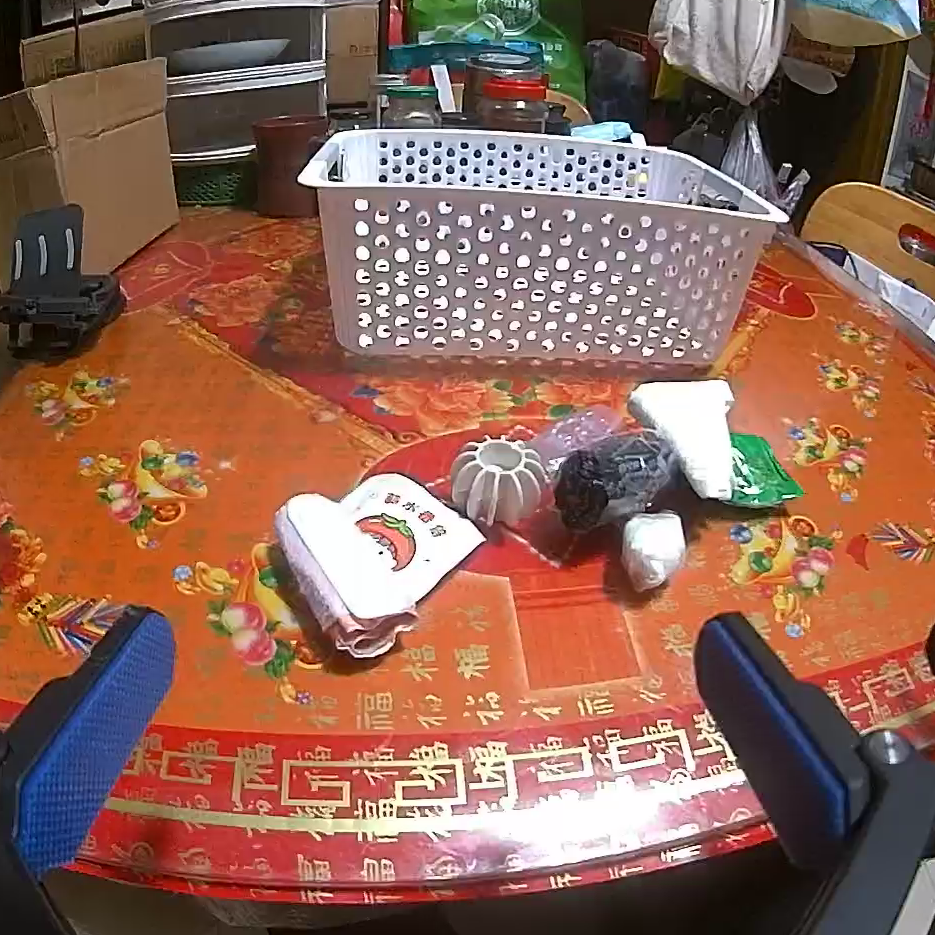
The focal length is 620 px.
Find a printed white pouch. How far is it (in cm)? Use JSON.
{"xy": [356, 571], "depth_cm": 23.0}
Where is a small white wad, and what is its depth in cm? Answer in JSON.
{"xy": [651, 549], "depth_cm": 24.5}
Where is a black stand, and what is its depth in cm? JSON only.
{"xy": [55, 292], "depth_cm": 39.5}
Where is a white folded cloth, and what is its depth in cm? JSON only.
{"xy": [691, 425], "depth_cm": 28.9}
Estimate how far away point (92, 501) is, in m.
0.290
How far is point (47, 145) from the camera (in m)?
0.395
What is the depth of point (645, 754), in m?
0.197
